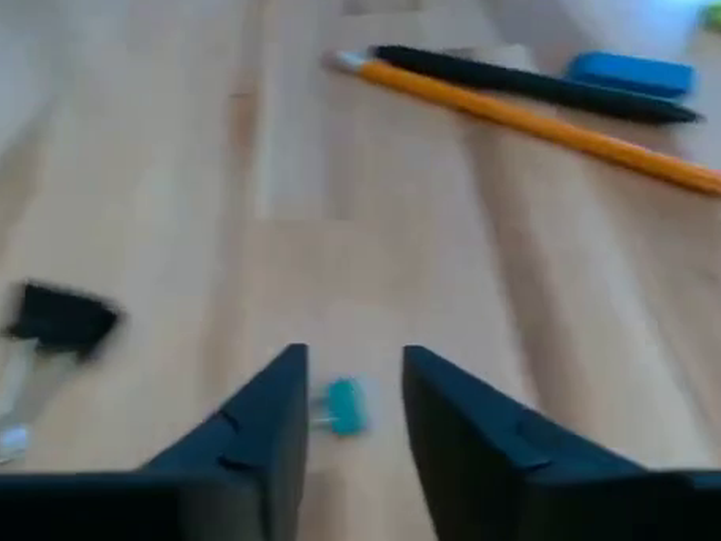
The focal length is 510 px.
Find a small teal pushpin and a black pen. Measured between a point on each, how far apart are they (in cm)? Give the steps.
Small teal pushpin: at (343, 419), depth ≈ 14.7 cm
Black pen: at (617, 103), depth ≈ 21.9 cm
Offset across the image ≈ 16.8 cm
Depth offset = 21.9 − 14.7 = 7.2 cm
Total distance = √(offset across the image² + depth offset²) = √(16.8² + 7.2²) = 18.3 cm
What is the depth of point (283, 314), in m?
0.171
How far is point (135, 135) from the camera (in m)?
0.233
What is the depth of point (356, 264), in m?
0.182
